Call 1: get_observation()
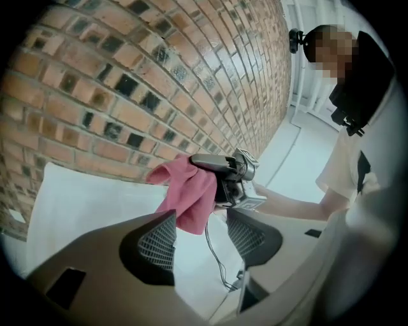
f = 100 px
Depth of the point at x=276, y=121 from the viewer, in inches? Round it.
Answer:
42 inches.
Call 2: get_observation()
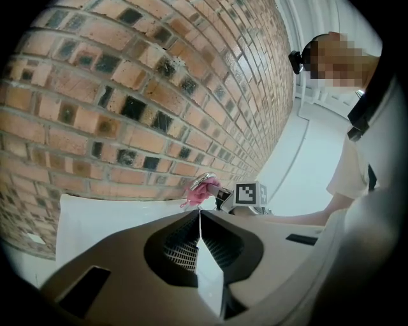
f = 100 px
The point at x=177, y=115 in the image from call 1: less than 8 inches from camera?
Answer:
No.
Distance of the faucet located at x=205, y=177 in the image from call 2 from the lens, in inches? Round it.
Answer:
13 inches.
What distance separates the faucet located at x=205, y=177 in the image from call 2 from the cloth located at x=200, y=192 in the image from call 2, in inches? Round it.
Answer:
3 inches.
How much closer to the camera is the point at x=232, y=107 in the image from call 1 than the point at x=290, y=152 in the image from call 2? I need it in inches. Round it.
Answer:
30 inches.
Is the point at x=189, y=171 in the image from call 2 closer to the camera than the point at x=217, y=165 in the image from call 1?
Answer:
No.
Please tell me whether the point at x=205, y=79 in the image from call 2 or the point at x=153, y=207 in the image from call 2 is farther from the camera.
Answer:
The point at x=153, y=207 in the image from call 2.
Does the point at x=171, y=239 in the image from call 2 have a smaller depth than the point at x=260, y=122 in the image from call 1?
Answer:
Yes.
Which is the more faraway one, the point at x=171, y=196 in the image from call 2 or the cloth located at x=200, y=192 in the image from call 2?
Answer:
The point at x=171, y=196 in the image from call 2.
